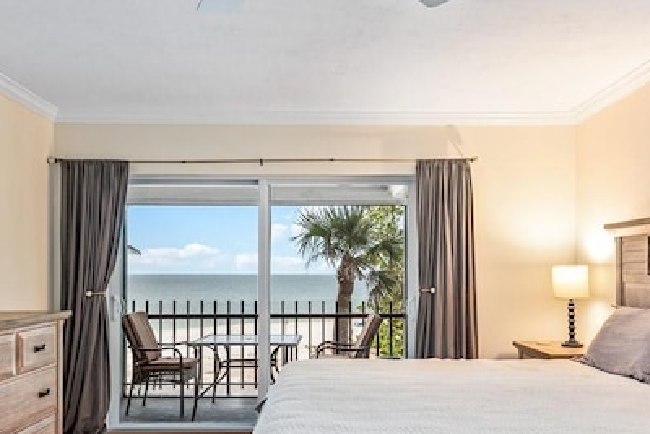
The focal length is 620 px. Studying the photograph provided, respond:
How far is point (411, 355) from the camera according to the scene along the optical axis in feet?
15.6

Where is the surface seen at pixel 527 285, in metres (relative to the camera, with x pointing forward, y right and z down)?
(4.72, 1.57, 0.53)

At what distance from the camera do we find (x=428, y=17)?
3078mm

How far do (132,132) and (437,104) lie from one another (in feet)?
7.63

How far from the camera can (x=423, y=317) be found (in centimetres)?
457

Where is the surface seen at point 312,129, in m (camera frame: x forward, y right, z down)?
(4.81, -0.09, -0.67)

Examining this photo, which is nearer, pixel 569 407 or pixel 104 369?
pixel 569 407

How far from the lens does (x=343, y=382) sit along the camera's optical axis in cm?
282

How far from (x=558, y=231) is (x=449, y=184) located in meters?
0.95

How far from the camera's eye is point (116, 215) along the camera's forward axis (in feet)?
15.4

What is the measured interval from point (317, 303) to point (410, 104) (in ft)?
5.65

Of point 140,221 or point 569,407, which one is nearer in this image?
point 569,407

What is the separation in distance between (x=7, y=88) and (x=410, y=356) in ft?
11.2

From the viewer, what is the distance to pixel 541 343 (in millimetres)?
4471

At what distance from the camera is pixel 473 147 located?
189 inches

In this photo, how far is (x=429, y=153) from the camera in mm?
4792

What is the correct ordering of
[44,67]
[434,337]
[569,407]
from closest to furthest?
[569,407] → [44,67] → [434,337]

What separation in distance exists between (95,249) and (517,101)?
329 centimetres

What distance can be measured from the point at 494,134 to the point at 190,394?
330 centimetres

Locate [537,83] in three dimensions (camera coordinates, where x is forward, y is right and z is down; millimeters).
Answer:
(4075, 1383, -862)

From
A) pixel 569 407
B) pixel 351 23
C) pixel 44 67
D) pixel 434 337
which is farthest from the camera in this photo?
pixel 434 337

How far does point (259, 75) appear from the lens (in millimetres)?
3949

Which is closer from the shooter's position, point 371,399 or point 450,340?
point 371,399
